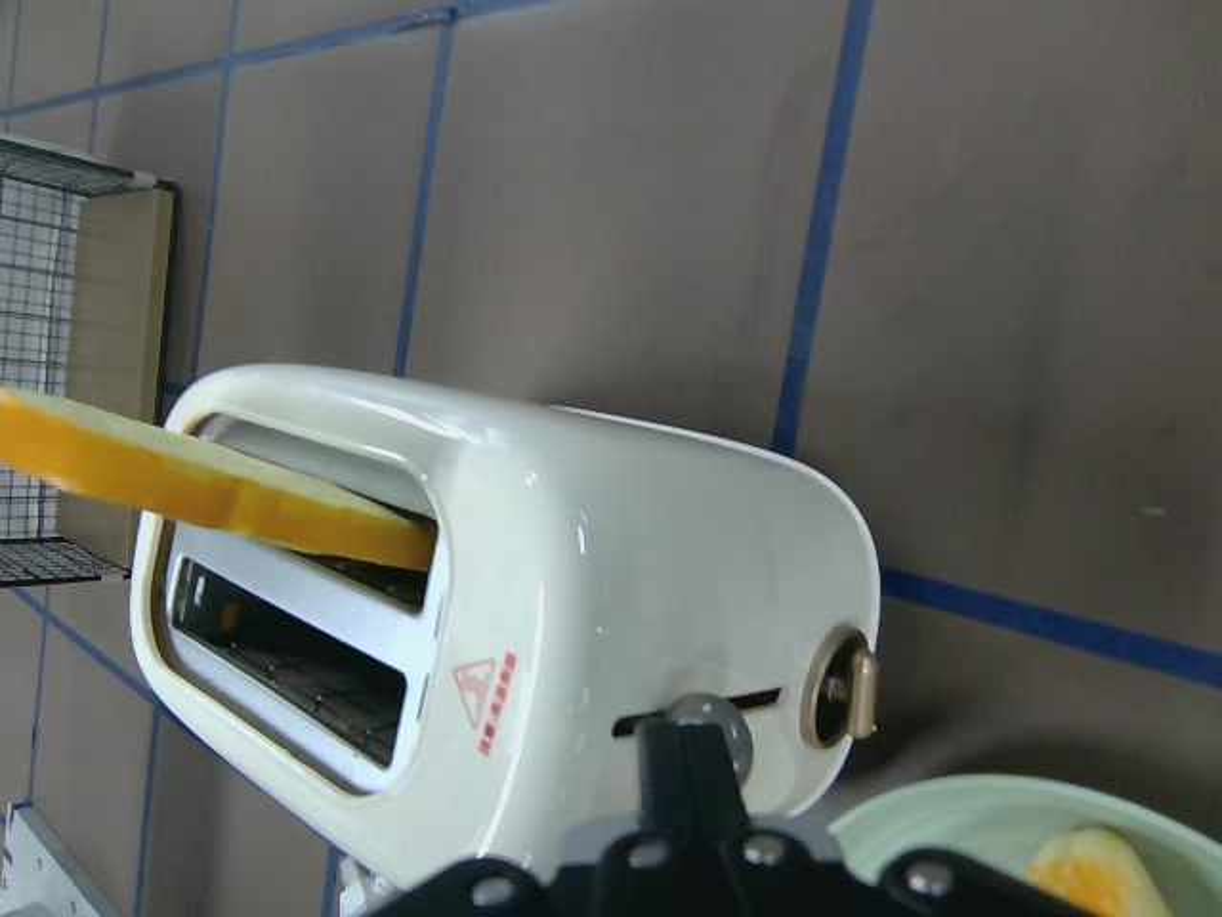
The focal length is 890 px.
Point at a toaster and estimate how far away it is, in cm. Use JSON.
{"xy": [443, 715], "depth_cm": 21.5}
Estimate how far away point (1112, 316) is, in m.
0.275
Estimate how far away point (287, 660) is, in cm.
29.8
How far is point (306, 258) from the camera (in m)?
0.561
